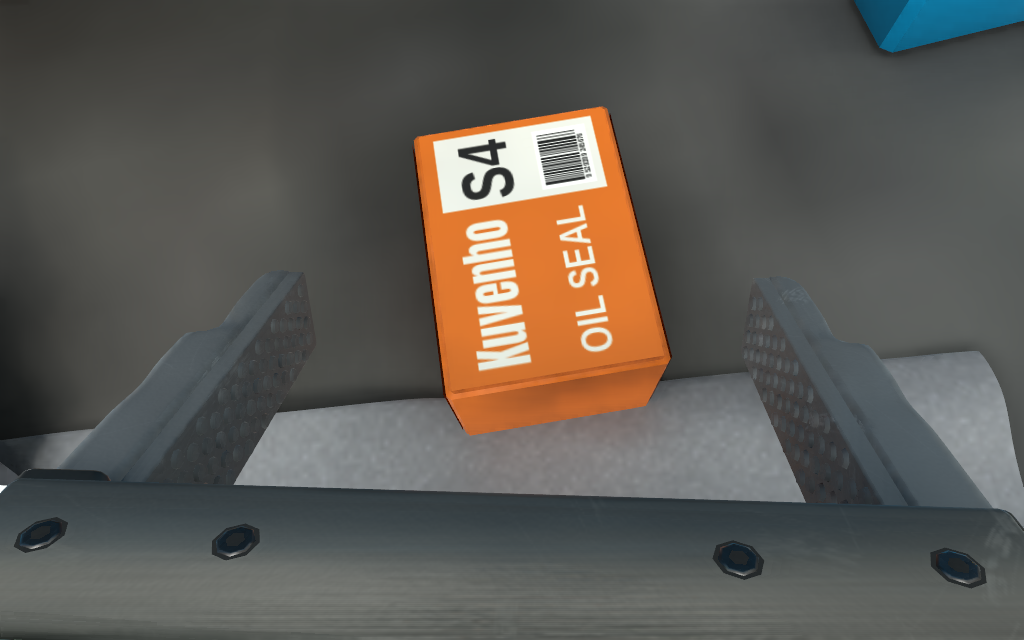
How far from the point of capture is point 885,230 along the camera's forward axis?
0.675 ft

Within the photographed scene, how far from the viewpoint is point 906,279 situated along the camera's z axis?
200 millimetres

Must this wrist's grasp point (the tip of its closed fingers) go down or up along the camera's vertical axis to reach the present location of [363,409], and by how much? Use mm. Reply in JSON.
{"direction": "down", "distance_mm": 26}

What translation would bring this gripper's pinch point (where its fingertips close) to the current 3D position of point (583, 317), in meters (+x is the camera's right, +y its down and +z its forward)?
(0.013, 0.001, -0.007)

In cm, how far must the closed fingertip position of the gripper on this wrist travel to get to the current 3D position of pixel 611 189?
3.6

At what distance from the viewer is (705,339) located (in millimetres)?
197

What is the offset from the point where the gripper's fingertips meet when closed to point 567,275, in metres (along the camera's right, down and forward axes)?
(0.010, -0.008, -0.003)

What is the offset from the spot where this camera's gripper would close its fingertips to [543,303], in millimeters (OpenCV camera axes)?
(4, -2, -5)

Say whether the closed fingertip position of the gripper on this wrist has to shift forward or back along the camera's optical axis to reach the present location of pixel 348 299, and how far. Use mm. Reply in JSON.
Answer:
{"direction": "forward", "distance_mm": 43}

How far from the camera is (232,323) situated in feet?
0.46

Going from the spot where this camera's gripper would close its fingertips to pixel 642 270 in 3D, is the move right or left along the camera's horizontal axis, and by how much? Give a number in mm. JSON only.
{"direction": "right", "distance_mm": 27}

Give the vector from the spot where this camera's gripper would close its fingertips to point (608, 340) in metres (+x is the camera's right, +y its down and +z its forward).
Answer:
(0.018, 0.006, -0.009)

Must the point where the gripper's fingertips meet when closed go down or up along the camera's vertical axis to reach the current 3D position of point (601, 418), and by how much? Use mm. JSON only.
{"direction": "down", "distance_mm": 28}

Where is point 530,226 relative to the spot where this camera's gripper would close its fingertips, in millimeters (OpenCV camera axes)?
(1, -20, 2)

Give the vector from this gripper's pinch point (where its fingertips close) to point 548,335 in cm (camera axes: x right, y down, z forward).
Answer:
(0.5, 0.5, -0.8)

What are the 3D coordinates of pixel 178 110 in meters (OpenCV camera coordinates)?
(-0.111, -0.070, 0.233)

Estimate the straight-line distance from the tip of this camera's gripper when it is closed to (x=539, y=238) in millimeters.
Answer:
18

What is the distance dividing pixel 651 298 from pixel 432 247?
0.05 metres

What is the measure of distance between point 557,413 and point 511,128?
0.07 m

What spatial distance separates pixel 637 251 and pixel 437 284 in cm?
4.7
